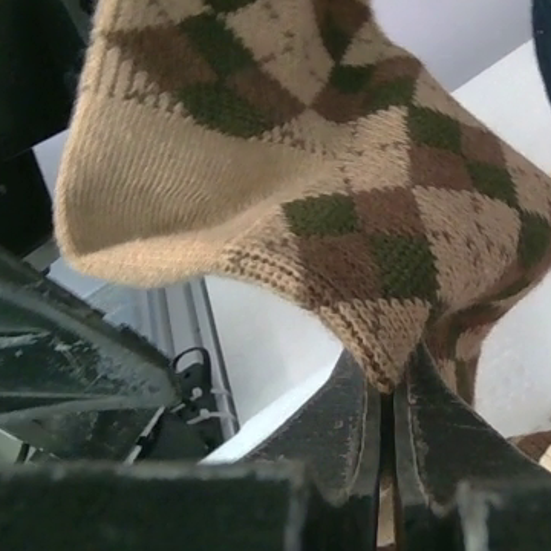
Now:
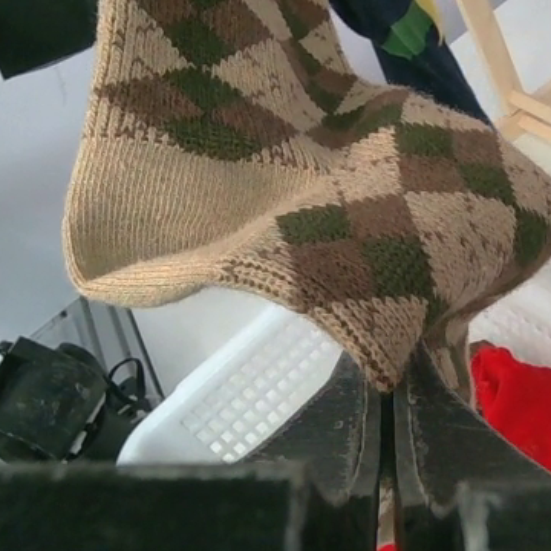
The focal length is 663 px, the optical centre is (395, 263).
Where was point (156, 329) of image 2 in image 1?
[228, 307]
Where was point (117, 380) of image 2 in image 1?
[178, 369]
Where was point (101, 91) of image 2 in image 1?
moved
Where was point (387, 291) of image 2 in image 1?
moved
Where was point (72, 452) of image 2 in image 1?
hidden
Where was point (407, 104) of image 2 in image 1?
moved
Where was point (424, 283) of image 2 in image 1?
moved
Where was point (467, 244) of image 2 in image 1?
moved
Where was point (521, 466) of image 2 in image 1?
on the gripper
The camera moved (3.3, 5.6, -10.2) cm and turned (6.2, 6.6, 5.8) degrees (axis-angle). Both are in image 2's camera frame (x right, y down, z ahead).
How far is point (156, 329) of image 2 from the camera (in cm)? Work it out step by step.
In image 1: (228, 307)
Lens distortion: small
Corrected for the turn = (228, 307) rotated by (-6.2, -6.6, -5.8) degrees = (150, 404)
Disparity in y = 404 − 329 = 75 px
Pixels from centre = 404 − 263 = 141 px
Depth = (focal length × move down − pixels from centre × move ahead) ÷ disparity = (663 × 5.6 − 141 × (-10.2)) ÷ 75 = (3712.8 − (-1438.2)) ÷ 75 = 5151 ÷ 75 = 68.7 cm
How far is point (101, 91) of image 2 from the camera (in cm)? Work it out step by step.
In image 1: it moved, so can't triangulate
Depth ≈ 11.8 cm
